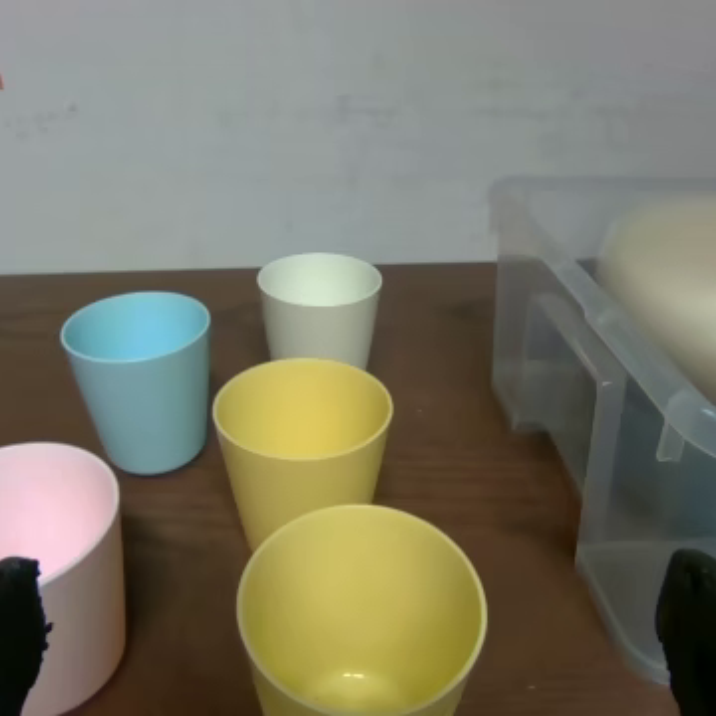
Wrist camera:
Carrying the pink cup seen at <22, 500> to the light blue cup seen at <138, 337> means a horizontal move to the right in the frame.
Direction to move the gripper sideways, away from the yellow cup seen at <301, 410>: right.
Considering only the image's vertical axis, the way the light blue cup seen at <138, 337> lies from the pink cup seen at <22, 500> is up.
